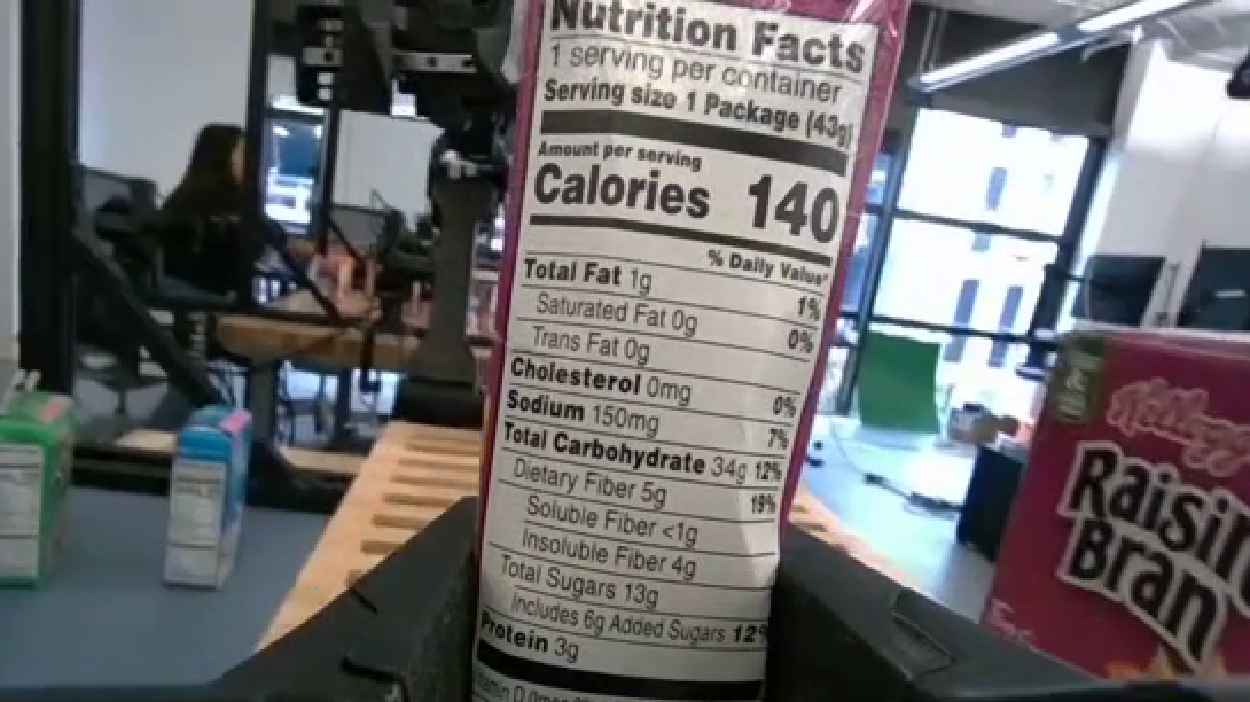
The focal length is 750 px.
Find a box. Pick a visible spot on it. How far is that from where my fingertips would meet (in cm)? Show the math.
Where the fingertips would meet: pixel (616, 544), depth: about 10.9 cm
Box: pixel (505, 666), depth: about 8.1 cm
Forward = object depth - fingertip depth = 8.1 - 10.9 = -2.8 cm
Right of the fingertips: about -1.5 cm
Down from the fingertips: about 0.9 cm
Distance = sqrt(forward^2 + right^2 + down^2) = sqrt((-2.8)^2 + (-1.5)^2 + 0.9^2) = 3.3 cm
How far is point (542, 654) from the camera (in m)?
0.080
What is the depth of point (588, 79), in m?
0.076
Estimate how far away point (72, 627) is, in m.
0.497
